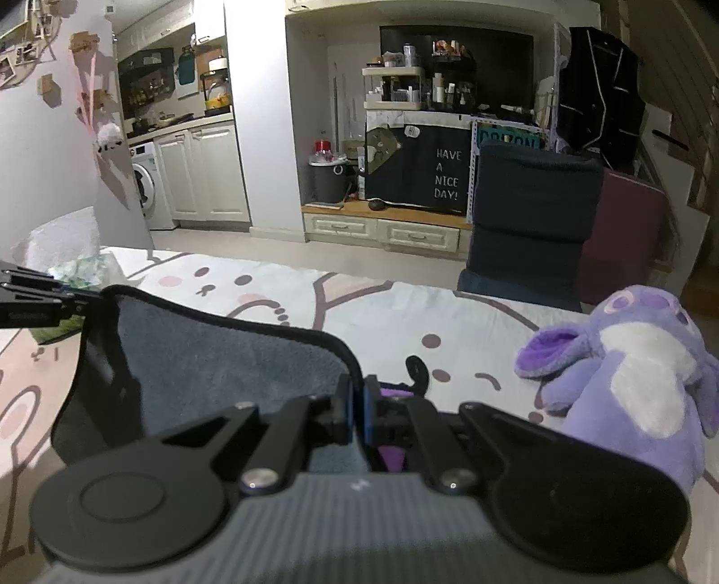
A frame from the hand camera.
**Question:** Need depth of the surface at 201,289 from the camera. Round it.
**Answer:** The camera depth at the surface at 201,289 is 17 in.

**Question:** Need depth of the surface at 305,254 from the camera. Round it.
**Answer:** The camera depth at the surface at 305,254 is 81 in.

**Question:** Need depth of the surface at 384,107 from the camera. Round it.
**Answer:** The camera depth at the surface at 384,107 is 64 in.

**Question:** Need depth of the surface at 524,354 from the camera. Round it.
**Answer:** The camera depth at the surface at 524,354 is 12 in.

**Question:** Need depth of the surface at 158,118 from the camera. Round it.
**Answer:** The camera depth at the surface at 158,118 is 96 in.

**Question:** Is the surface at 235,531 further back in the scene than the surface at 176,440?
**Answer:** Nope.

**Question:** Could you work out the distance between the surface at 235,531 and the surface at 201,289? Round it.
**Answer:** In the real scene, the surface at 235,531 and the surface at 201,289 are separated by 17 in, point to point.

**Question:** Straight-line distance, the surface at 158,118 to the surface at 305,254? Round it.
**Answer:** From the surface at 158,118 to the surface at 305,254 it is 88 in.

